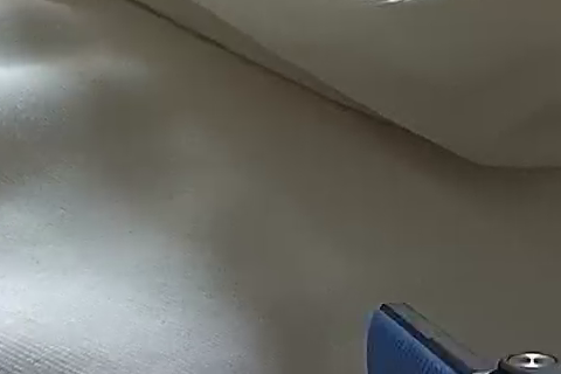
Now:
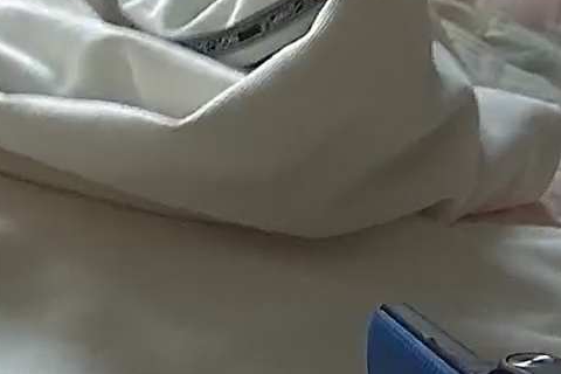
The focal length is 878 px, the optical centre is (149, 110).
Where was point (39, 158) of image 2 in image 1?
out of view
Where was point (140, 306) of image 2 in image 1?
[287, 212]
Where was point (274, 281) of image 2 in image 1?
[436, 209]
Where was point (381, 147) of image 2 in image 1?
out of view
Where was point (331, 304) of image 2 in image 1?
[492, 252]
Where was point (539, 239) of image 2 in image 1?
out of view
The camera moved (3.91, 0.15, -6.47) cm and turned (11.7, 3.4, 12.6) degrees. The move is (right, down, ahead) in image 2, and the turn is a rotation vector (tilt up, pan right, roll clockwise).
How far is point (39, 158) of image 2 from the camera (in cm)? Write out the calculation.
Match in image 1: out of view, so can't triangulate
Depth ≈ 34.9 cm
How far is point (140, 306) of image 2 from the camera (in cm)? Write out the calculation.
Match in image 1: (287, 212)
Lens distortion: small
Corrected for the turn = (287, 212) rotated by (-11.7, -3.4, -12.6) degrees = (279, 369)
Shift in x = 279 − 140 = 139 px
Pixels from centre = 279 − 149 = 130 px
Depth = (focal length × move right − pixels from centre × move ahead) ÷ shift = (878 × 3.91 − 130 × (-6.47)) ÷ 139 = (3432.98 − (-841.1)) ÷ 139 = 4274.08 ÷ 139 = 30.7 cm
